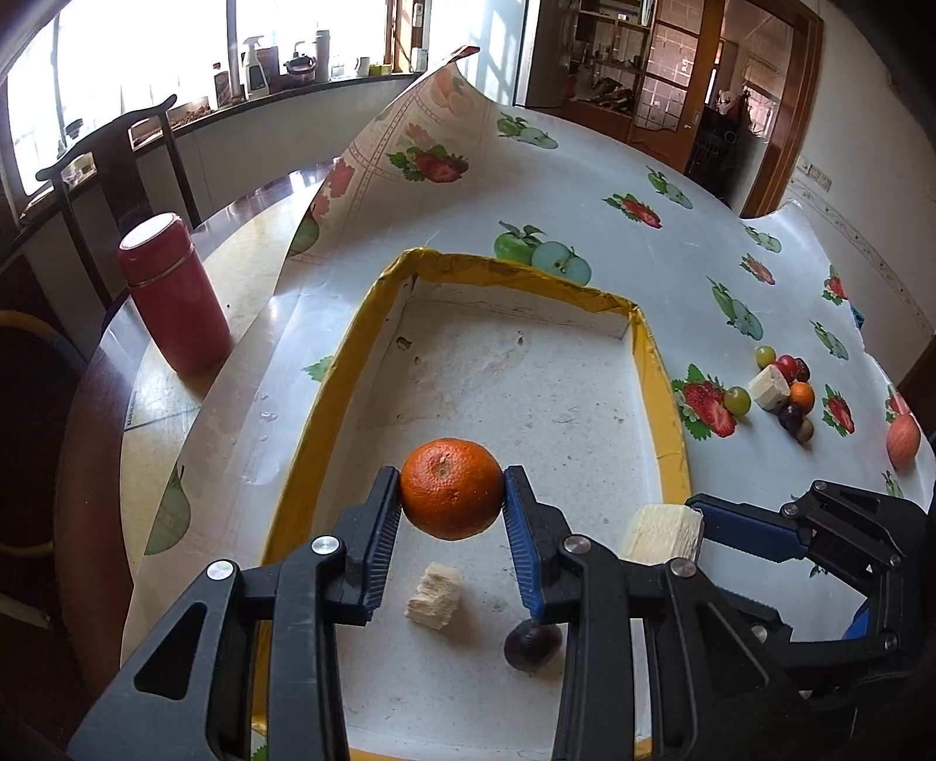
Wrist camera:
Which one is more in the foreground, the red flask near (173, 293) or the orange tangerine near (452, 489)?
The orange tangerine is closer to the camera.
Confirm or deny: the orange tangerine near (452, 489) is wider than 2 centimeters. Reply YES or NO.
YES
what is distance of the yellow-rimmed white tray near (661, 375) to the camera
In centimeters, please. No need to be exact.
Roughly 20 centimeters from the viewpoint.
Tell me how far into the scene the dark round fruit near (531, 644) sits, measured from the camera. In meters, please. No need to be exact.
Roughly 0.12 meters.
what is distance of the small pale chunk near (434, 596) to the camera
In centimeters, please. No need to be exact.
Depth: 13 centimeters.
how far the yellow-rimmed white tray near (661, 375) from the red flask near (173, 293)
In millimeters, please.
Around 346 millimeters.
